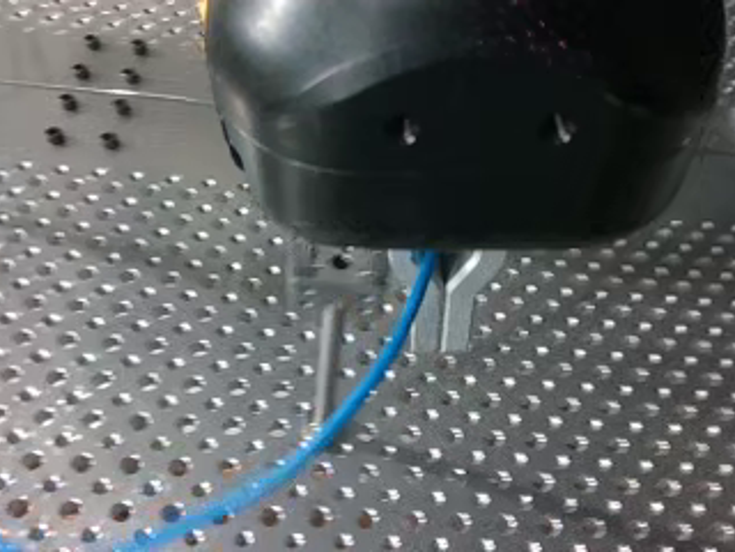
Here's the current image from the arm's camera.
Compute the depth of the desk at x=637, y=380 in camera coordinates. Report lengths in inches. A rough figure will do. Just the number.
14
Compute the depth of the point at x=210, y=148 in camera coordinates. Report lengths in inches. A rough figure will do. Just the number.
17
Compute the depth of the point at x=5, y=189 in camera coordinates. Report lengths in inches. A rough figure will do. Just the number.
15
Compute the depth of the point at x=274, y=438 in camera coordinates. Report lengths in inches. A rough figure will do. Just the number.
12
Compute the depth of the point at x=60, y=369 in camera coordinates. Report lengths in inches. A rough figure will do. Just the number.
13
